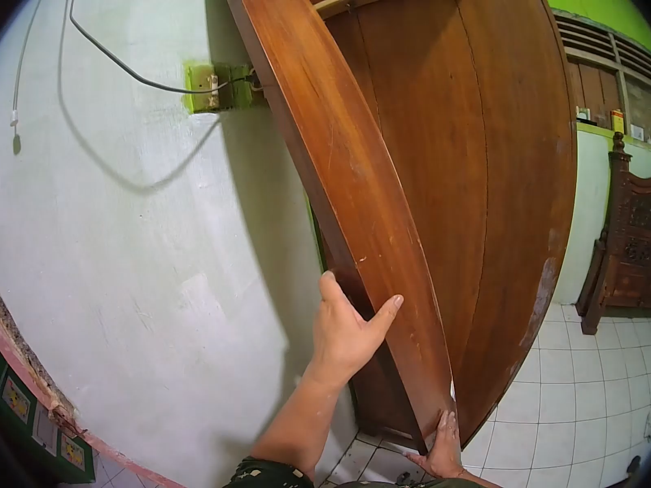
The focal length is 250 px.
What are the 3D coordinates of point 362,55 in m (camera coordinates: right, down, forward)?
(0.062, -0.324, 0.339)

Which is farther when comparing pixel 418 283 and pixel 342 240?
pixel 418 283

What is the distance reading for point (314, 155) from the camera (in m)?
0.258

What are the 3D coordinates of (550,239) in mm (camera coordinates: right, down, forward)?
(366, -5, 285)

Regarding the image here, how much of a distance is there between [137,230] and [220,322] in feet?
0.693

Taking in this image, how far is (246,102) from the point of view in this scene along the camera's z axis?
38.2 centimetres

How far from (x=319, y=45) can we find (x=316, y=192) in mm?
237

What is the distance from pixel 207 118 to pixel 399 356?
467 millimetres

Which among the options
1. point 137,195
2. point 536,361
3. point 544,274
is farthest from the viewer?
point 536,361

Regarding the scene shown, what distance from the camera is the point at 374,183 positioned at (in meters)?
0.318

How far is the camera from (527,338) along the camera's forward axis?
37.1 centimetres

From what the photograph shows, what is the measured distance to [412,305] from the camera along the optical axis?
349mm

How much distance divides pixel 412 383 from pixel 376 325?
0.564 feet

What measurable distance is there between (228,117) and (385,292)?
0.374 meters

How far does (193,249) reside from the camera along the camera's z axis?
1.150 feet

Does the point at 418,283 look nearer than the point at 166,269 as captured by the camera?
No

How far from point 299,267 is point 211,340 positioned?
0.838ft

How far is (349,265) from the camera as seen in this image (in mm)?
290

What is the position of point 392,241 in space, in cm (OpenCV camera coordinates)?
(8.9, -0.3, 32.8)

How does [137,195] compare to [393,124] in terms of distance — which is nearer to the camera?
[137,195]

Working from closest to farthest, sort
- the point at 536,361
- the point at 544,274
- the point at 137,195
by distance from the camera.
1. the point at 137,195
2. the point at 544,274
3. the point at 536,361

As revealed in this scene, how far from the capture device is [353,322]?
10.51 inches

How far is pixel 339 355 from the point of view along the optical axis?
10.01 inches
